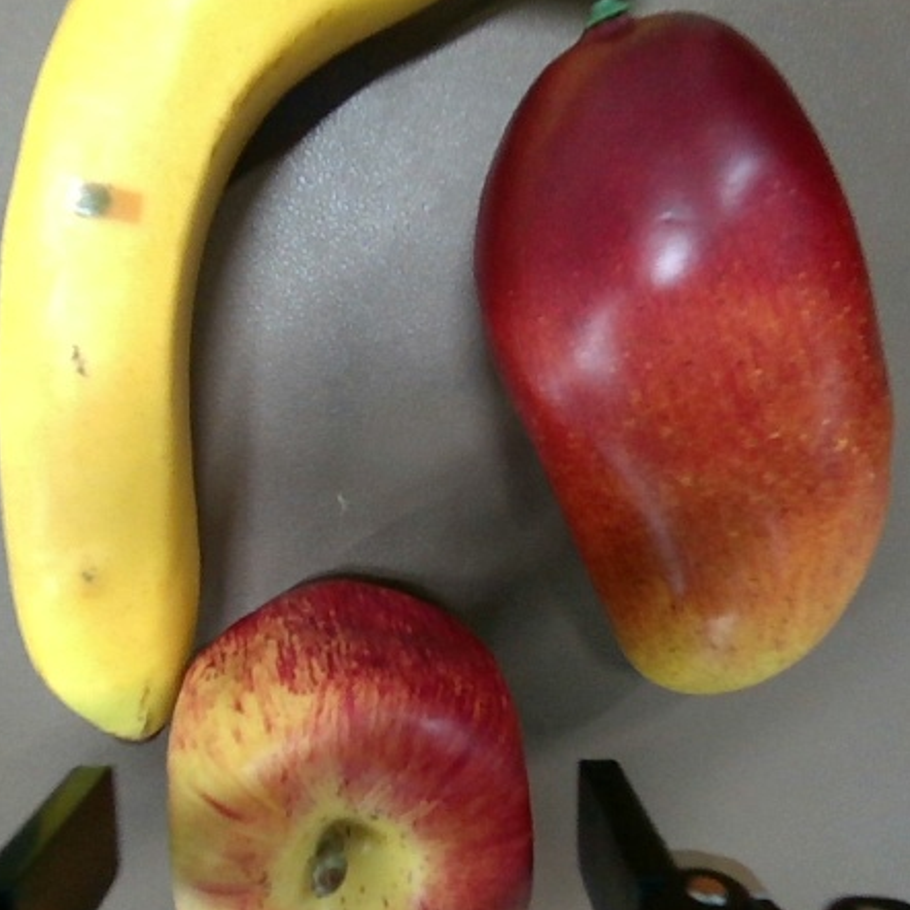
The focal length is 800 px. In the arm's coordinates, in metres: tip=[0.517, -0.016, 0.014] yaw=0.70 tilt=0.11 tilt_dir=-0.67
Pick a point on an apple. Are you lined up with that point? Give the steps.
Apple: pixel (353, 779)
Where the gripper would land: (351, 782)
Error right in the image ~ 0.002 m
Error up in the image ~ 0.019 m
Image right, in the arm's axes = (cos(yaw), sin(yaw)) = (cos(0.70), sin(0.70)) = (0.765, 0.644)
Image up, in the arm's axes = (-sin(yaw), cos(yaw)) = (-0.644, 0.765)
Move = error right * image right + error up * image up = 0.002 * (0.765, 0.644) + 0.019 * (-0.644, 0.765) = (-0.011, 0.016) m
New position = tip + move = (0.517, -0.016) + (-0.011, 0.016) = (0.506, 0.000) m
Distance to move = sqrt((-0.011)**2 + 0.016**2) = 0.019 m
Lined up (within 0.02 m)? 0.019 < 0.02, so yes
